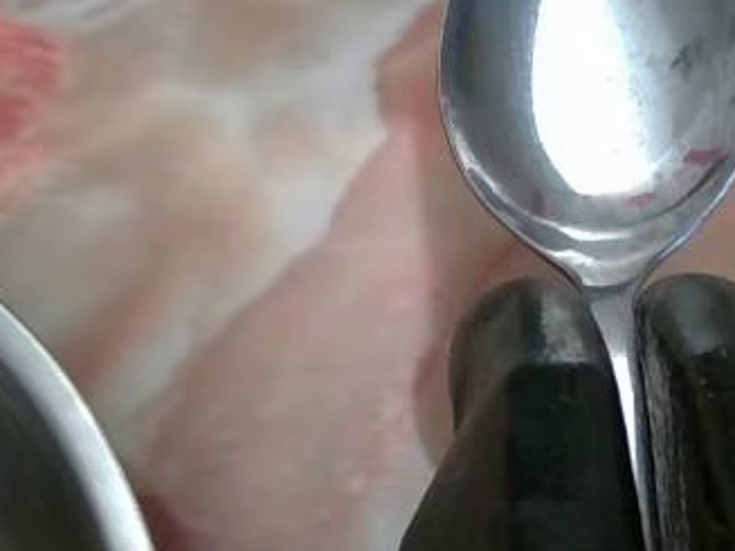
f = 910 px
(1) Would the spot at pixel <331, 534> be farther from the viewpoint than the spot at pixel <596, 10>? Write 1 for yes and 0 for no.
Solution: 1
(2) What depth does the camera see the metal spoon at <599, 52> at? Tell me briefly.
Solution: About 11.6 cm from the camera.
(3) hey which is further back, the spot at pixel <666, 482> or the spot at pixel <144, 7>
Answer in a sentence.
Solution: The spot at pixel <144, 7> is farther.
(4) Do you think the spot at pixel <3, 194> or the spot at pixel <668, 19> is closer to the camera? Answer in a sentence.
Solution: That would be the spot at pixel <668, 19>.
